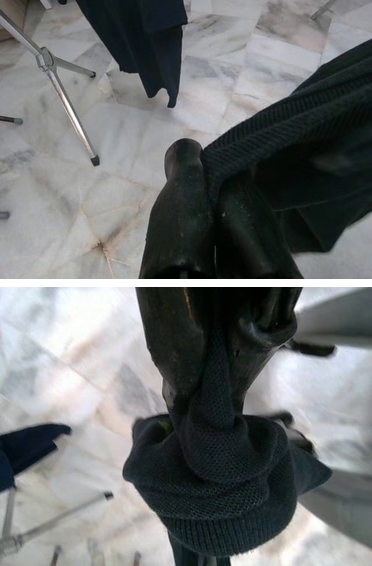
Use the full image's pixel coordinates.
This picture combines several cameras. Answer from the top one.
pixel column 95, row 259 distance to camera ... 702 mm.
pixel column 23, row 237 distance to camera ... 759 mm.
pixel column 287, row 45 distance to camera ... 997 mm.
